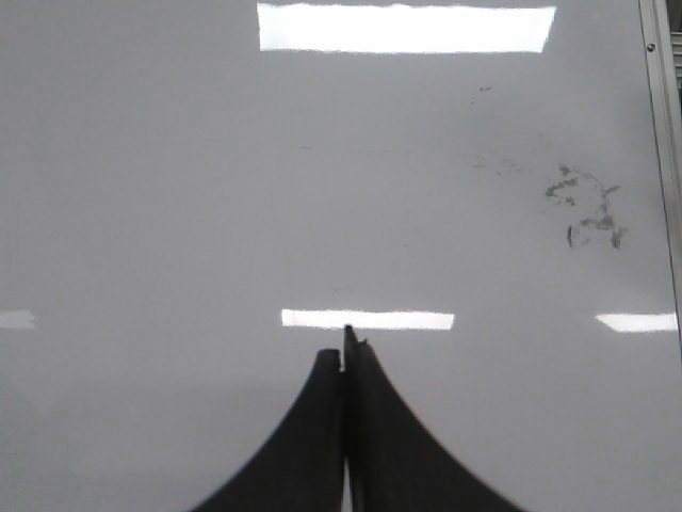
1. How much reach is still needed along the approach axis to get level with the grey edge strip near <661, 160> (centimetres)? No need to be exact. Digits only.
27
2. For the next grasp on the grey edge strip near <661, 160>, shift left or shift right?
right
